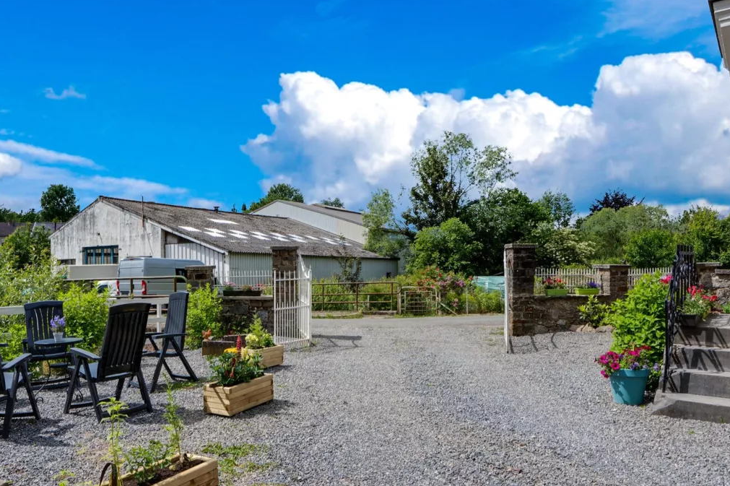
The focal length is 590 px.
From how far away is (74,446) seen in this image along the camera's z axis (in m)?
4.56

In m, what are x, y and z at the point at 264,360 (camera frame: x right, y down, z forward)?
(-1.45, 1.70, 8.21)

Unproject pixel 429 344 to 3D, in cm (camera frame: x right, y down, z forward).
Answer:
(120, 195, 1118)

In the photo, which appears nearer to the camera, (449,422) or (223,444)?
(223,444)

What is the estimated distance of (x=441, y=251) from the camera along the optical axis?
89.7ft

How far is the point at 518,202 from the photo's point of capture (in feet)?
97.6

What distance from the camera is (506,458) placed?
4.67 metres

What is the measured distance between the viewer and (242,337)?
8.71 metres

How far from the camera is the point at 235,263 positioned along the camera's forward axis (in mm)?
23771

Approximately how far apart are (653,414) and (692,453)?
45.0 inches

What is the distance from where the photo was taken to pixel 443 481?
4.11 metres

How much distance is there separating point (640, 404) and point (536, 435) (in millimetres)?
1782

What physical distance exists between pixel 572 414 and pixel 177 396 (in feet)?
14.0

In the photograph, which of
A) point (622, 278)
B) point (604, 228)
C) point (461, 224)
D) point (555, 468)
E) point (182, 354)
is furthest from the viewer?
point (604, 228)

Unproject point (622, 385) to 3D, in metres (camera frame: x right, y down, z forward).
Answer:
(2.71, 1.53, 6.48)

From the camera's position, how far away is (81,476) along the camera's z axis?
3.90 metres

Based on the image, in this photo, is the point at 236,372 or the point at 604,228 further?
the point at 604,228

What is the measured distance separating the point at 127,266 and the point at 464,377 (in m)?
12.5

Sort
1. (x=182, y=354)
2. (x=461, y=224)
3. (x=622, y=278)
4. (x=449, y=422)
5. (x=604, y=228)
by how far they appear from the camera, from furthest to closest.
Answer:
(x=604, y=228), (x=461, y=224), (x=622, y=278), (x=182, y=354), (x=449, y=422)

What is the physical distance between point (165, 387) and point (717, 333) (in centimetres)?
622

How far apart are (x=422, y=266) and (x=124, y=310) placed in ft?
72.8

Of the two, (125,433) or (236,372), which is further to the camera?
(236,372)

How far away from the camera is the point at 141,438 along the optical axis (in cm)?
483
